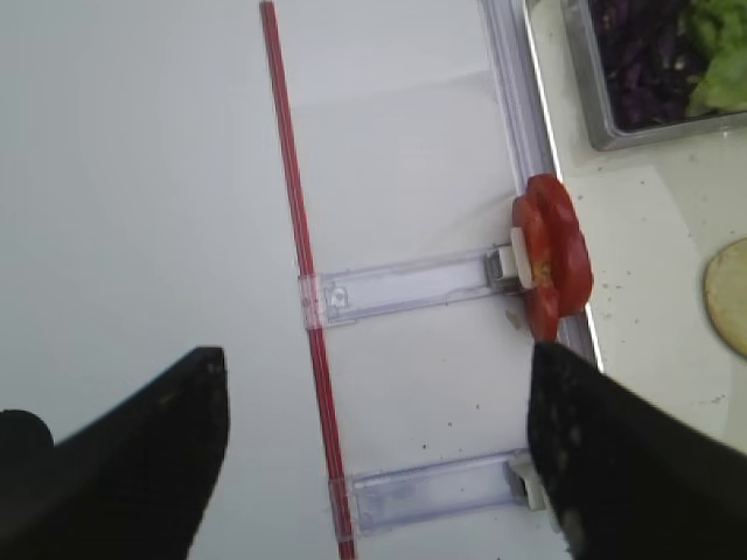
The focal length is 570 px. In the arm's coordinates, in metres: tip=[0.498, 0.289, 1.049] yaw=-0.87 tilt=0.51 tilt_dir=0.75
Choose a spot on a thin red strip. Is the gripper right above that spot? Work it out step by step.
Thin red strip: at (330, 436)
Going straight down, the gripper lands at: (384, 346)
Offset right in the picture: about -0.037 m
Offset up in the picture: about -0.062 m
Picture right, in the arm's axes = (cos(yaw), sin(yaw)) = (cos(-0.87), sin(-0.87)) = (0.645, -0.764)
Picture up, in the arm's axes = (-sin(yaw), cos(yaw)) = (0.764, 0.645)
Move = offset right * picture right + offset up * picture up = -0.037 * (0.645, -0.764) + (-0.062) * (0.764, 0.645) = (-0.071, -0.012) m
New position = tip + move = (0.498, 0.289) + (-0.071, -0.012) = (0.427, 0.277) m
Distance to move = sqrt((-0.071)^2 + (-0.012)^2) = 0.072 m
Lined up (within 0.02 m)? 0.072 >= 0.02, so no
